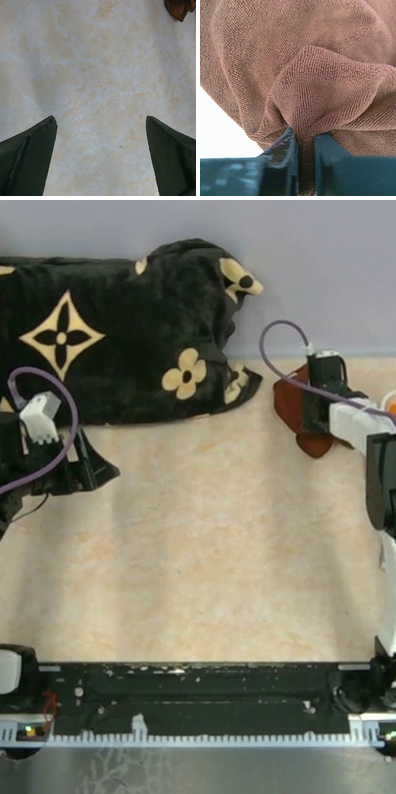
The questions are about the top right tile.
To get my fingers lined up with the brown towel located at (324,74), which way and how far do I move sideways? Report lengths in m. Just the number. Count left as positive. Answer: -0.011
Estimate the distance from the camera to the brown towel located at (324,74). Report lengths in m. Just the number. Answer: 0.111
